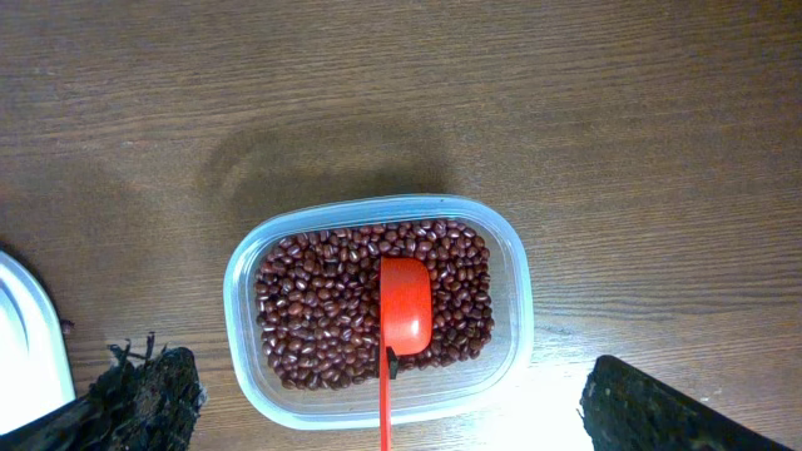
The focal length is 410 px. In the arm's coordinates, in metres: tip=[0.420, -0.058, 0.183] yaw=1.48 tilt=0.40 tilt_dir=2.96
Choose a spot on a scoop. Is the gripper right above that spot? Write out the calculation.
Scoop: at (405, 287)
Spot straight below the gripper: (389, 282)
Error right in the image ≈ 0.008 m
Error up in the image ≈ -0.003 m
Image right, in the arm's axes = (cos(yaw), sin(yaw)) = (cos(1.48), sin(1.48)) = (0.091, 0.996)
Image up, in the arm's axes = (-sin(yaw), cos(yaw)) = (-0.996, 0.091)
Move = error right × image right + error up × image up = 0.008 × (0.091, 0.996) + (-0.003) × (-0.996, 0.091) = (0.004, 0.008) m
New position = tip + move = (0.420, -0.058) + (0.004, 0.008) = (0.424, -0.050) m
Distance to move = √(0.004² + 0.008²) = 0.009 m
Lined up (within 0.02 m)? 0.009 < 0.02, so yes
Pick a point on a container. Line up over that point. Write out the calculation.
Container: at (435, 392)
Spot straight below the gripper: (389, 282)
Error right in the image ≈ 0.026 m
Error up in the image ≈ -0.063 m
Image right, in the arm's axes = (cos(yaw), sin(yaw)) = (cos(1.48), sin(1.48)) = (0.091, 0.996)
Image up, in the arm's axes = (-sin(yaw), cos(yaw)) = (-0.996, 0.091)
Move = error right × image right + error up × image up = 0.026 × (0.091, 0.996) + (-0.063) × (-0.996, 0.091) = (0.065, 0.020) m
New position = tip + move = (0.420, -0.058) + (0.065, 0.020) = (0.485, -0.038) m
Distance to move = √(0.065² + 0.020²) = 0.068 m
Lined up before moving (within 0.02 m)? 0.068 ≥ 0.02, so no
